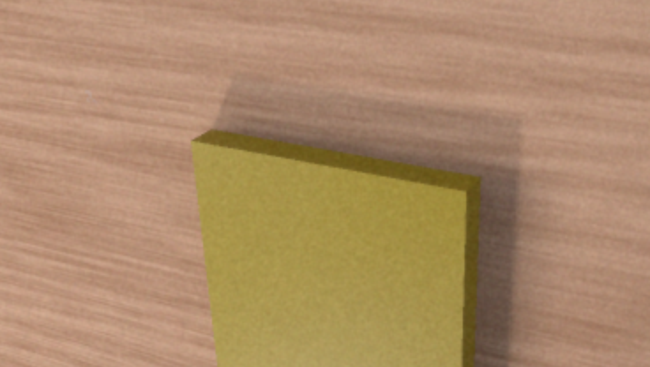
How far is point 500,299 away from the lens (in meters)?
0.139

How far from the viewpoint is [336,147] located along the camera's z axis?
0.143m

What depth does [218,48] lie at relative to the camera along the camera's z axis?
0.147 m

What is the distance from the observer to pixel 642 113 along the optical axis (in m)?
0.118

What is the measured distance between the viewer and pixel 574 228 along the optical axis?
12.9 cm

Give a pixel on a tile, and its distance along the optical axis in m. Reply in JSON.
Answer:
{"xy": [343, 283], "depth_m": 0.145}

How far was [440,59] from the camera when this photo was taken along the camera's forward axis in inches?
5.09

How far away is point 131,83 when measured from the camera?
0.158 m
